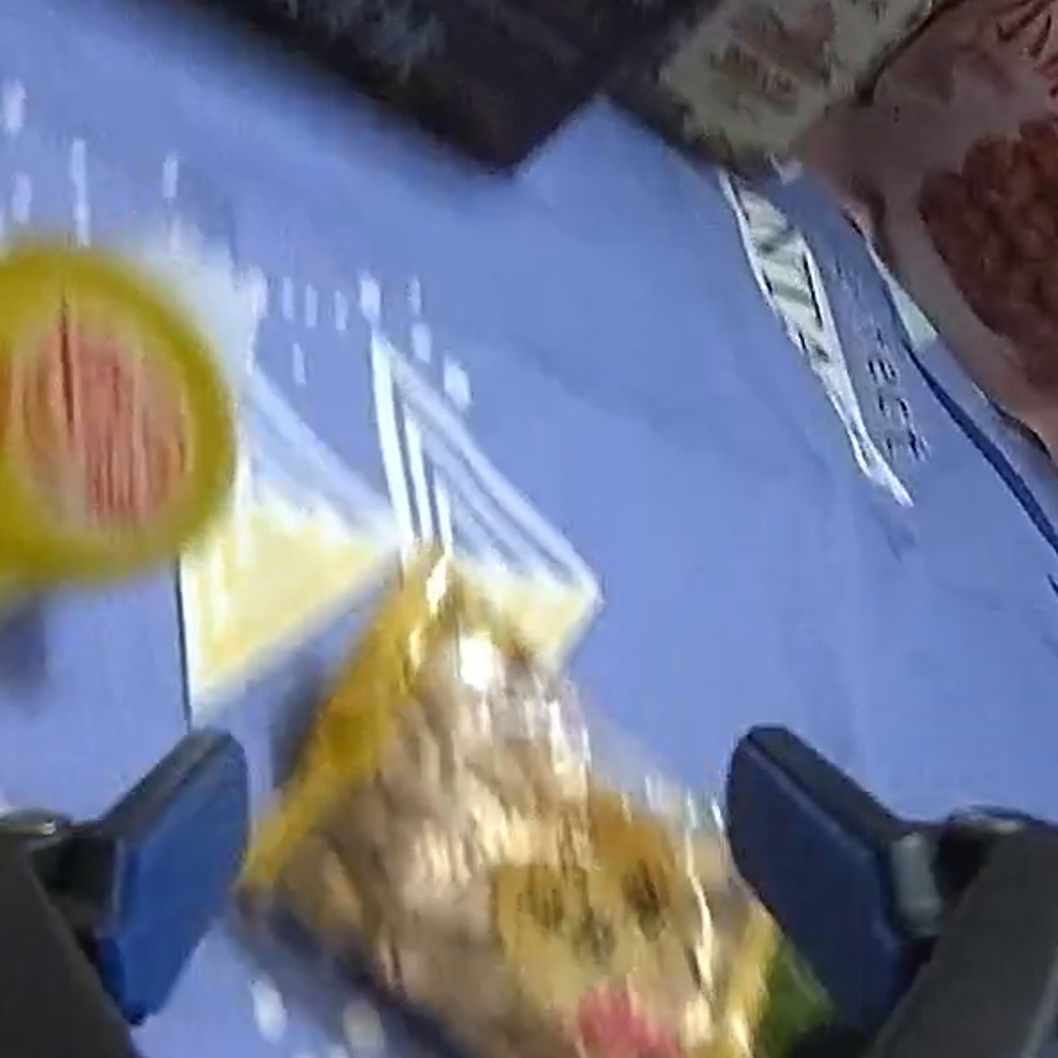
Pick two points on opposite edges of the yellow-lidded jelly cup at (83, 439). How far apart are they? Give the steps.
Actual size ≈ 4.4 cm
Endpoints: (2, 244), (140, 576)
Apparent size = sqrt((140 - 2)^2 + (576 - 244)^2) = 360 px
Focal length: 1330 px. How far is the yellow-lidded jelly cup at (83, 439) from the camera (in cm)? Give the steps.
Depth = focal length * actual size / apparent size = 1330 * 4.4 / 360 = 16.3 cm
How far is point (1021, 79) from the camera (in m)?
0.515
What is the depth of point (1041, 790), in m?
0.382
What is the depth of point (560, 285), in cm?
32.9
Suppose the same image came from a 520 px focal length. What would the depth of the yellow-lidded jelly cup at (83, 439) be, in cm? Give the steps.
Depth = focal length * actual size / apparent size = 520 * 4.4 / 360 = 6.4 cm
